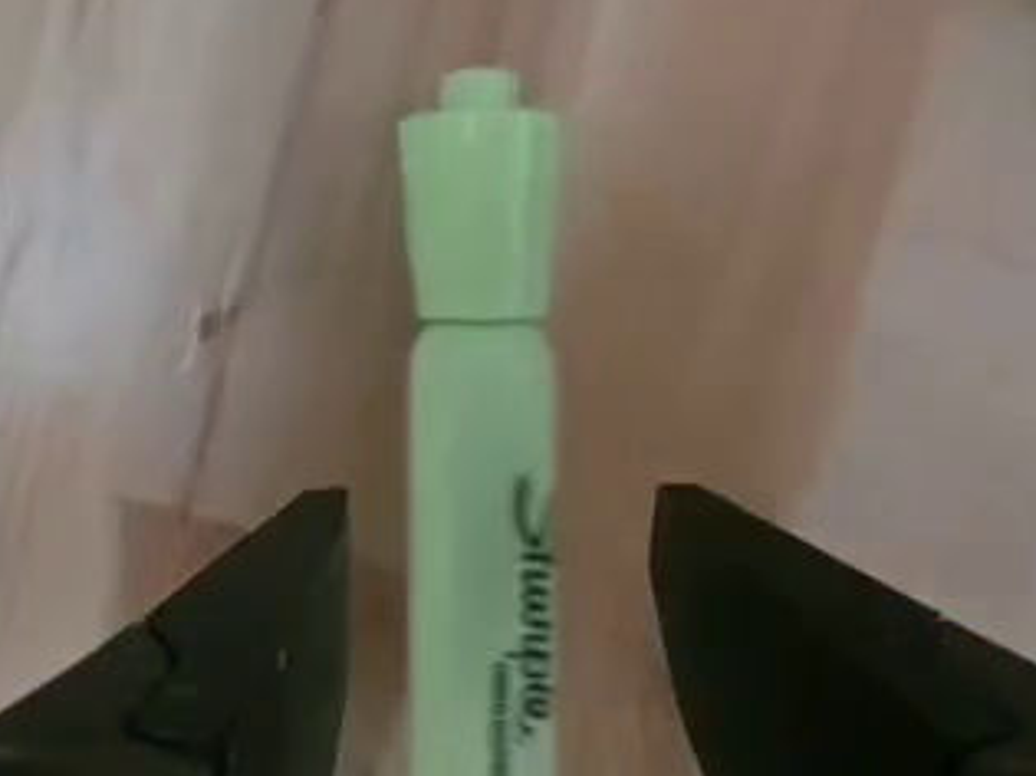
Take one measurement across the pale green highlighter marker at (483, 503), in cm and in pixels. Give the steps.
Physical size ~ 1.5 cm
Opposite edges: (412, 503), (547, 503)
Apparent size = 547 - 412 = 135 px
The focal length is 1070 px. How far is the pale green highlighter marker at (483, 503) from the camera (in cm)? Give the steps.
Depth = focal length * physical size / apparent size = 1070 * 1.5 / 135 = 11.9 cm
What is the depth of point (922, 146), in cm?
13.7
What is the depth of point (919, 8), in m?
0.136
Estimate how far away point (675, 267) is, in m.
0.135
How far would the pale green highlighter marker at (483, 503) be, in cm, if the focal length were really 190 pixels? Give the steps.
Depth = focal length * physical size / apparent size = 190 * 1.5 / 135 = 2.1 cm
